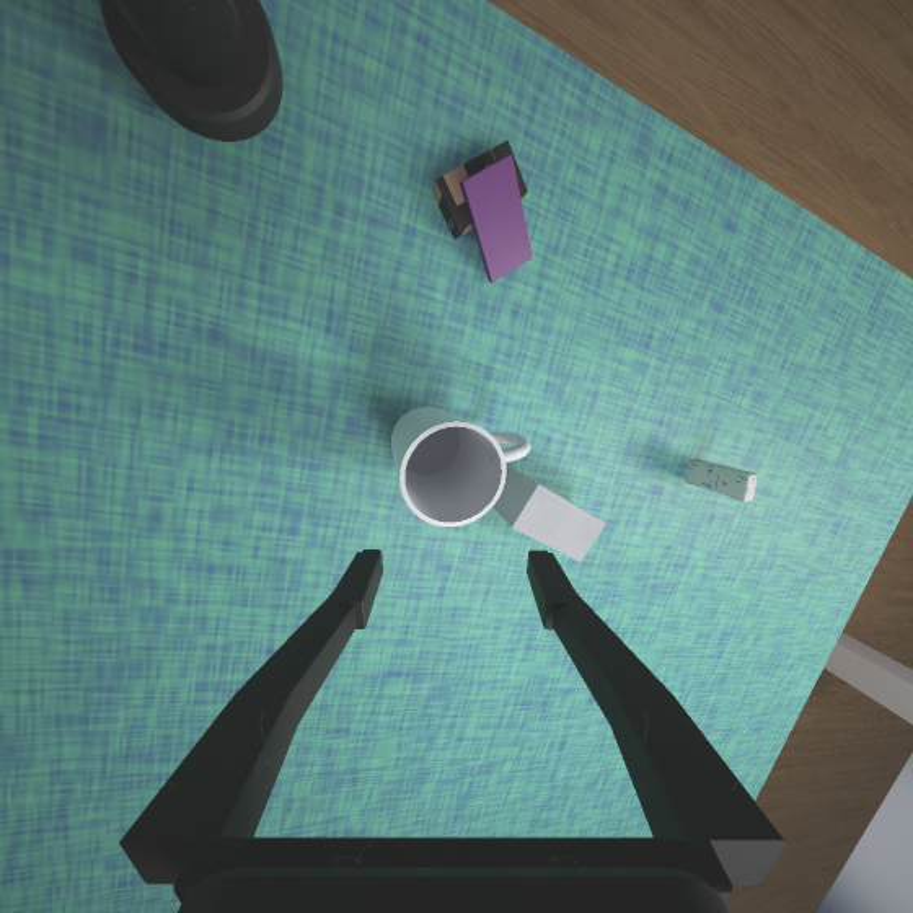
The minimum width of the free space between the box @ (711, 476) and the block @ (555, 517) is 158 mm.
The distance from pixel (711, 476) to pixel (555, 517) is 214 mm.
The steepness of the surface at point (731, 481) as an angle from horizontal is 90°.
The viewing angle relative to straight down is 19°.
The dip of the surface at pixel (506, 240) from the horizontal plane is 21°.
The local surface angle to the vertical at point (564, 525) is 90°.
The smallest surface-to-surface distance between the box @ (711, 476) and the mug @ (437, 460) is 252 mm.
